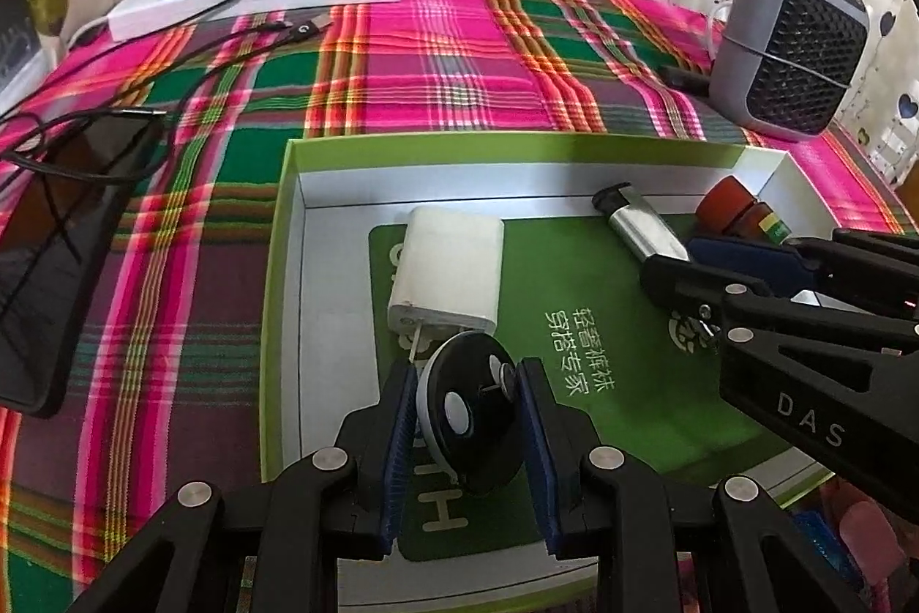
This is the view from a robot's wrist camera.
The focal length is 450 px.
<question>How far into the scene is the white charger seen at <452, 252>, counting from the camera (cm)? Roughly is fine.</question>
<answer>14 centimeters</answer>
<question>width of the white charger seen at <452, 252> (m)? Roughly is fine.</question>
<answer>0.03 meters</answer>
